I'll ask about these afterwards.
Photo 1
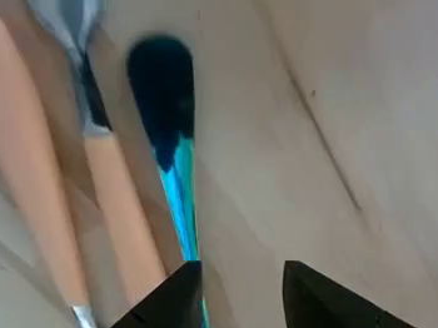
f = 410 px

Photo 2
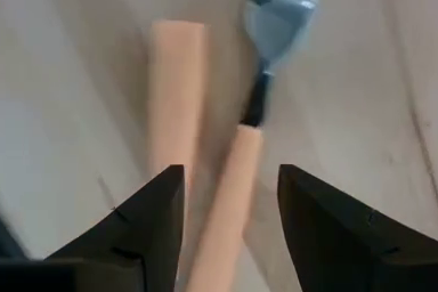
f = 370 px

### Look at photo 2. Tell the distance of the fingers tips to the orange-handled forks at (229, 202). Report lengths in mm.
46 millimetres

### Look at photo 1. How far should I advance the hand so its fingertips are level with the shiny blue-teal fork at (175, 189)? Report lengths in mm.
39 millimetres

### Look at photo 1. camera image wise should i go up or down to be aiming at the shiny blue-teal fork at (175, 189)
Up

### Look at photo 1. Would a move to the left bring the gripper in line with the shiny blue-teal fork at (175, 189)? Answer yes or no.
Yes

